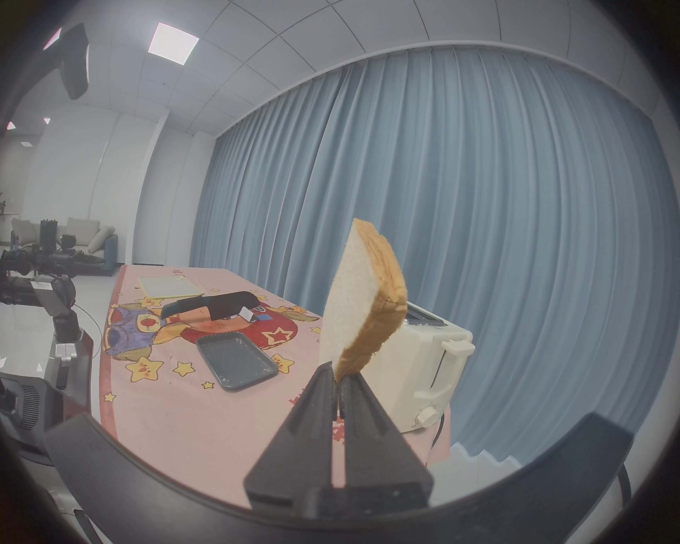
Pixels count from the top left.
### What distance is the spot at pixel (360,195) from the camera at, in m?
Approx. 1.099 m

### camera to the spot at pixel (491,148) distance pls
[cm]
Approx. 70.3 cm

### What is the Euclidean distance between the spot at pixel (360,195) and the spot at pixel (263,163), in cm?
Approx. 130.6 cm

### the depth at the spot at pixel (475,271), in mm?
Approx. 795 mm

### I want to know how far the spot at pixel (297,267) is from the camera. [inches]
Approx. 52.4 in

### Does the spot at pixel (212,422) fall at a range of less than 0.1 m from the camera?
No

